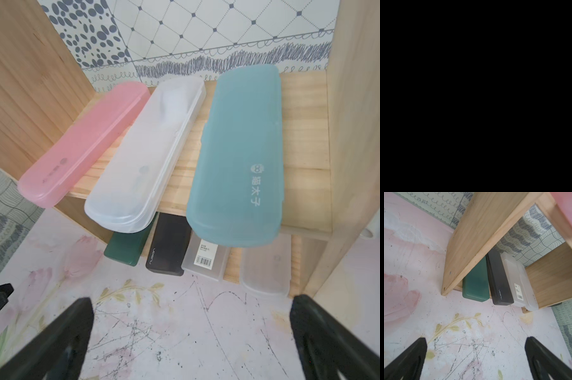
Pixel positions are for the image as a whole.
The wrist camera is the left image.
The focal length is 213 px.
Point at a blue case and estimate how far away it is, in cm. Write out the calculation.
Pixel: (237, 165)
Opposite edges: (200, 150), (283, 158)
Size in pixels = √((283 - 200)² + (158 - 150)²) = 83 px
Real size ≈ 7.4 cm
Depth = focal length · real size / size in pixels = 213 · 7.4 / 83 = 19.0 cm
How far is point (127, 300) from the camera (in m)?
0.455
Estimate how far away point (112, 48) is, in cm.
48.3
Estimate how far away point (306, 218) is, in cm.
16.3
